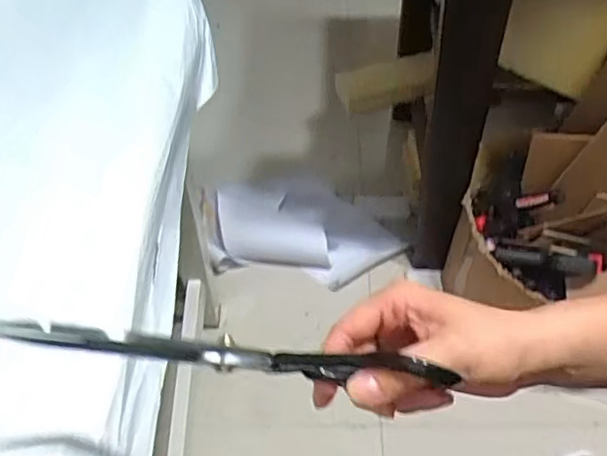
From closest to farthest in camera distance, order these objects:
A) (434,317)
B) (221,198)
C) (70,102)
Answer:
(434,317) < (70,102) < (221,198)

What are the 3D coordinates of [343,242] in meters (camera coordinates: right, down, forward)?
(0.090, 0.033, 1.353)

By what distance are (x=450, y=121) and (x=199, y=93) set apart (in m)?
0.579

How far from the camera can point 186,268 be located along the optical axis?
1118 mm

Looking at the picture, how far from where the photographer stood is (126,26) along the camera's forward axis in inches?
27.50

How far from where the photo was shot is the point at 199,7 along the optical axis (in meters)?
0.755

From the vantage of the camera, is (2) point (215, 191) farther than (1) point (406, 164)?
No

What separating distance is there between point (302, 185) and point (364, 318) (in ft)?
3.572

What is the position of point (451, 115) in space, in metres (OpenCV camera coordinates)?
(0.277, -0.211, 1.135)

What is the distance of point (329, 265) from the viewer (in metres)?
1.331

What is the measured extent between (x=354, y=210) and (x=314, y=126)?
1.252 ft

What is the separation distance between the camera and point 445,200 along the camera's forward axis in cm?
128.1

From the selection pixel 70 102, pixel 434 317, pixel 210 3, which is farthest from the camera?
pixel 210 3

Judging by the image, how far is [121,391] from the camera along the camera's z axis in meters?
0.410

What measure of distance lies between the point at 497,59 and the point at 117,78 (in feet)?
2.035

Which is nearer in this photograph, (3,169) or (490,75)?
(3,169)

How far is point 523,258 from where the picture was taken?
99.6 cm

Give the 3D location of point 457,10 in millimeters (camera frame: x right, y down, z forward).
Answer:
(221, -313, 872)

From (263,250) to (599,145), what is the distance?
696mm

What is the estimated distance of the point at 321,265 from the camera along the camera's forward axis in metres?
1.330

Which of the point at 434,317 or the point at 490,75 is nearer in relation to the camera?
the point at 434,317

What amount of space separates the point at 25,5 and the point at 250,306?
0.748m

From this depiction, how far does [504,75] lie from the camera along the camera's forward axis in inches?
40.76
